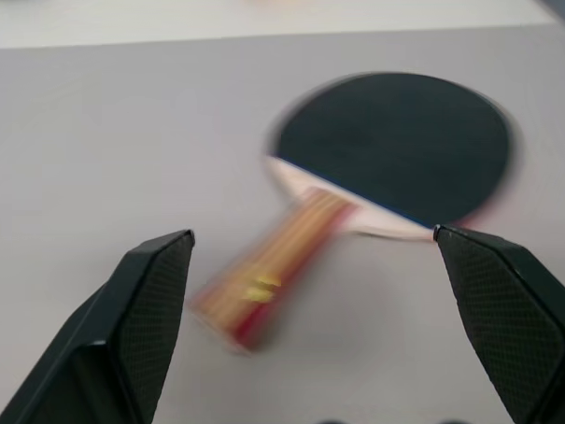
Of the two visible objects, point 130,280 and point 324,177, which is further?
point 324,177

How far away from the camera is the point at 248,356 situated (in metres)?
0.157

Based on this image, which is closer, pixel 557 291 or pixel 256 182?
pixel 557 291

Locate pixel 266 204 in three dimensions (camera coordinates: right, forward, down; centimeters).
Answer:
(-1.0, 22.8, -0.4)

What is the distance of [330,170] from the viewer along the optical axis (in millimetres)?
233

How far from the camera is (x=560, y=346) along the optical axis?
0.061 m

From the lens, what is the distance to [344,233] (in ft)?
0.685

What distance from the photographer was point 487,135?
249mm

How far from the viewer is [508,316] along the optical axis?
74 millimetres

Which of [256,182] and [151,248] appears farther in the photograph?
[256,182]

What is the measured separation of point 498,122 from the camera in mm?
259

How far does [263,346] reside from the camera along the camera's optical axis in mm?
160

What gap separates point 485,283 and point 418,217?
125 mm

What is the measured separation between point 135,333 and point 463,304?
0.076 m

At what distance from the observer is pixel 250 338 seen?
0.530 feet

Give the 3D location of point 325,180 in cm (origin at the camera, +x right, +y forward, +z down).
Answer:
(2.6, 22.6, -1.9)

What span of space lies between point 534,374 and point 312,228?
0.448 feet

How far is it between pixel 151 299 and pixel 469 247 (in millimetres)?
73

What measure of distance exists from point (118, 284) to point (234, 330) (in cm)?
9.4

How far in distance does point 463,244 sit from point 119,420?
8.4 cm

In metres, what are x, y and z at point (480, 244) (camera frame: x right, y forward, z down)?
(0.045, 0.084, 0.007)
